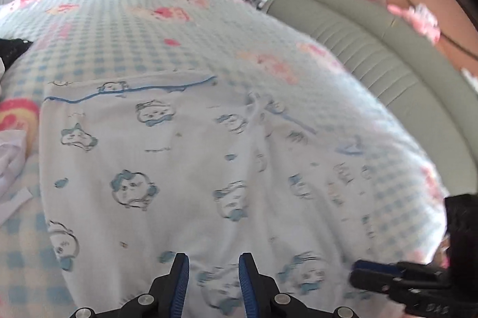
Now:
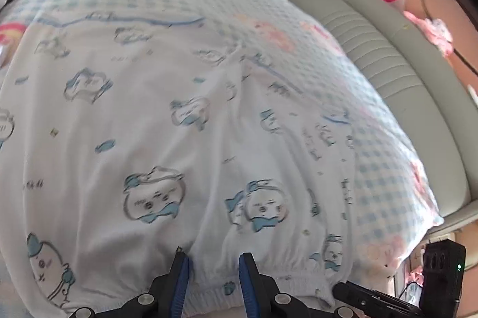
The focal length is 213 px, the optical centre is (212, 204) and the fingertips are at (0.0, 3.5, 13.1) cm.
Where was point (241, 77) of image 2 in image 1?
[265, 139]
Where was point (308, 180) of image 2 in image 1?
[336, 232]
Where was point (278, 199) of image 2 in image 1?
[318, 267]
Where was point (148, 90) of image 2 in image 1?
[190, 182]
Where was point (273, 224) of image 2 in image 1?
[317, 286]
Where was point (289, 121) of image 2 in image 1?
[312, 174]
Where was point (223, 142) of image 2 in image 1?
[266, 224]
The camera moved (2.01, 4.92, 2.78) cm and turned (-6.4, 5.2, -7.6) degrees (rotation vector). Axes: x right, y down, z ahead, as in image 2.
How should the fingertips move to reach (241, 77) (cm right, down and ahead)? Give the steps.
Same point in image 1: (265, 139)
Lens distortion: too large to triangulate
Estimated depth ~ 21.4 cm
Right of the camera ~ 3.4 cm
Down from the camera ~ -14.8 cm
From the fingertips = (right, down, depth) - fingertips = (3.4, -14.8, 21.4) - (0.0, 3.5, 13.1) = (3.4, -18.3, 8.3) cm
Would closing now pinch that exact spot? no
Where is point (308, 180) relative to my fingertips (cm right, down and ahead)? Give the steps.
Same point in image 1: (336, 232)
Lens distortion: too large to triangulate
Estimated depth ~ 19.6 cm
Right of the camera ~ 9.6 cm
Down from the camera ~ -2.4 cm
From the fingertips = (right, down, depth) - fingertips = (9.6, -2.4, 19.6) - (0.0, 3.5, 13.1) = (9.6, -5.9, 6.5) cm
Would closing now pinch that exact spot? no
